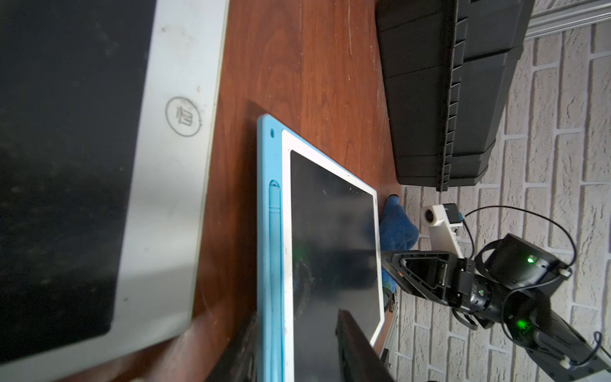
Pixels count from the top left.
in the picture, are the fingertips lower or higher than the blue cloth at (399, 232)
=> lower
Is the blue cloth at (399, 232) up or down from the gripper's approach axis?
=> down
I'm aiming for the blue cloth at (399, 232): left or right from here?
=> right
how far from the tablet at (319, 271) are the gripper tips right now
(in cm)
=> 5.1 centimetres
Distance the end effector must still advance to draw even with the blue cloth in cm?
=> 24.7 centimetres
